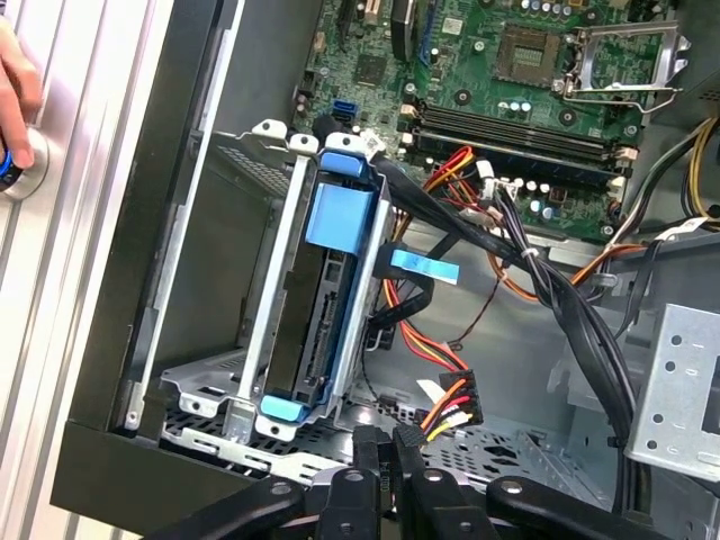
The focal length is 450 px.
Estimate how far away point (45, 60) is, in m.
0.386
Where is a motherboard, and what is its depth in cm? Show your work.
Position in the image: (439, 75)
Edges: (310, 56), (642, 124)
Apparent size = √((642 − 310)² + (124 − 56)²) = 339 px
Actual size ≈ 24.4 cm
Distance from the camera = focal length × actual size ÷ apparent size = 450 × 24.4 ÷ 339 = 32.4 cm
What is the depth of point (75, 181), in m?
0.379
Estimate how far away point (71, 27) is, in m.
0.385
